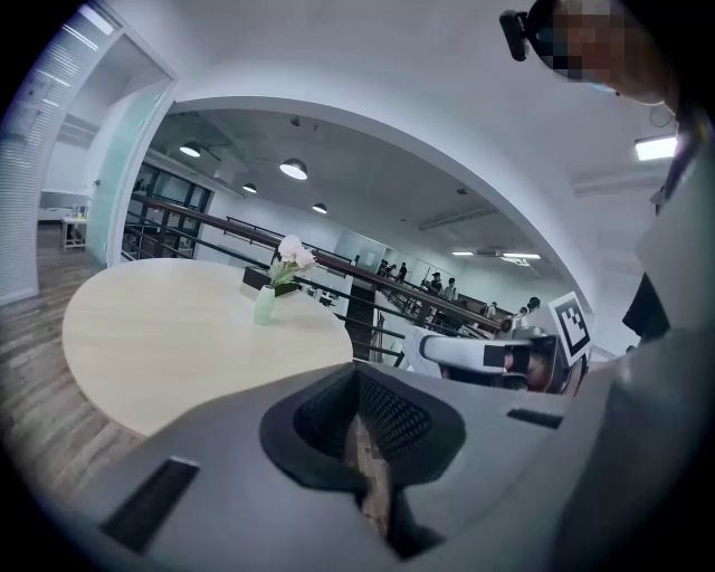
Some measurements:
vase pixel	[265, 305]
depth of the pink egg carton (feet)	Can't see any pink egg carton.
